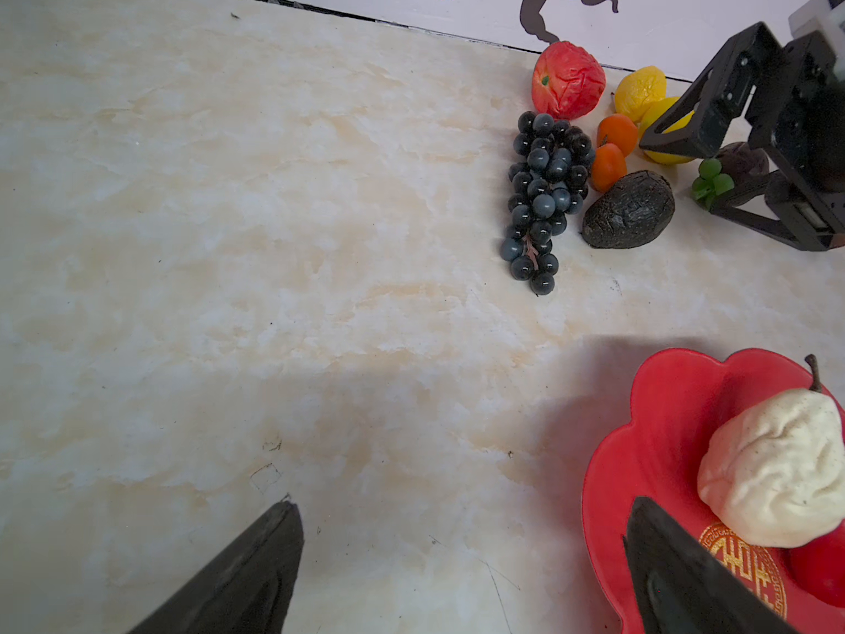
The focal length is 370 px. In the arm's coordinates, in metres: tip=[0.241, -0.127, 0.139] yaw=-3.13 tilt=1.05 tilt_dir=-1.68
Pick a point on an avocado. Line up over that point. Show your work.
Avocado: at (628, 210)
Spot straight below the gripper: (412, 545)
Error right in the image ≈ 0.162 m
Error up in the image ≈ 0.222 m
Image right, in the arm's axes = (cos(yaw), sin(yaw)) = (cos(-3.13), sin(-3.13)) = (-1.000, -0.012)
Image up, in the arm's axes = (-sin(yaw), cos(yaw)) = (0.012, -1.000)
Move = error right × image right + error up × image up = 0.162 × (-1.000, -0.012) + 0.222 × (0.012, -1.000) = (-0.159, -0.224) m
Goal = tip + move = (0.241, -0.127) + (-0.159, -0.224) = (0.082, -0.351) m
Length of the move = √((-0.159)² + (-0.224)²) = 0.275 m
Lined up before moving (within 0.02 m)? 0.275 ≥ 0.02, so no
